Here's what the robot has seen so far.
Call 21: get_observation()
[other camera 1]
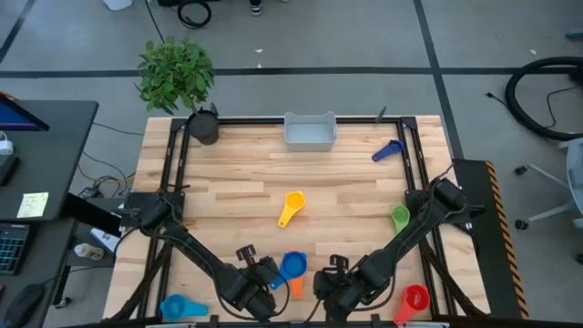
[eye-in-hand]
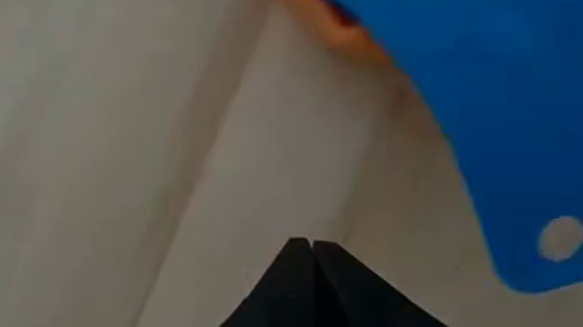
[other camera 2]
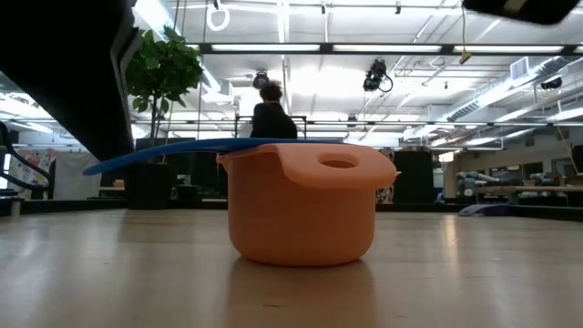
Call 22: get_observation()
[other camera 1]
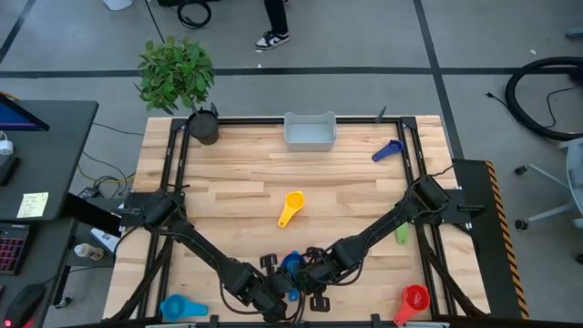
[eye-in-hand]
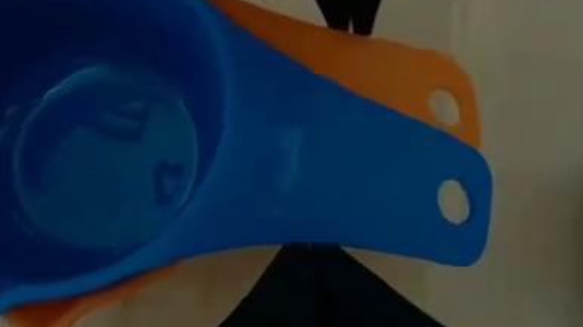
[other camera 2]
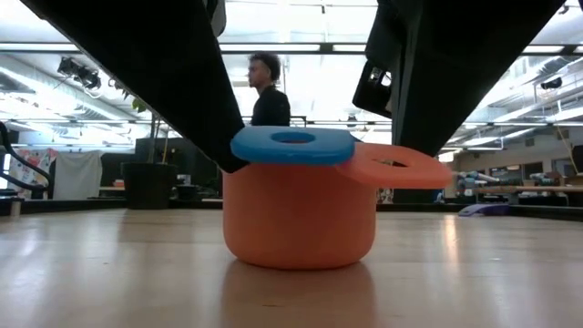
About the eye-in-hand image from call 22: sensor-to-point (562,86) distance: 17.5cm.
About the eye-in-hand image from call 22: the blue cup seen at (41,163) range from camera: 10.6cm.
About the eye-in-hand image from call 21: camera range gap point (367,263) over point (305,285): 7.3cm.
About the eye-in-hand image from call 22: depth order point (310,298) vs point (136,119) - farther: Point (136,119).
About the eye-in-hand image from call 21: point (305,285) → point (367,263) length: 7.7cm.
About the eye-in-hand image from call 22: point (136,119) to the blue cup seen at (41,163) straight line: 2.3cm.
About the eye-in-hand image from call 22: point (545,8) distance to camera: 18.3cm.
